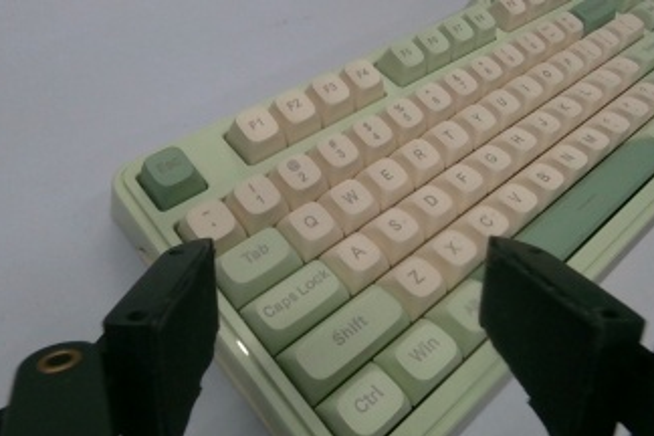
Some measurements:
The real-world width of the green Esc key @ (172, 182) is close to 0.019 m.
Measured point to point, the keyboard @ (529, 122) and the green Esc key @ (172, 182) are 0.155 m apart.
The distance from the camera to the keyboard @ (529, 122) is 0.194 m.
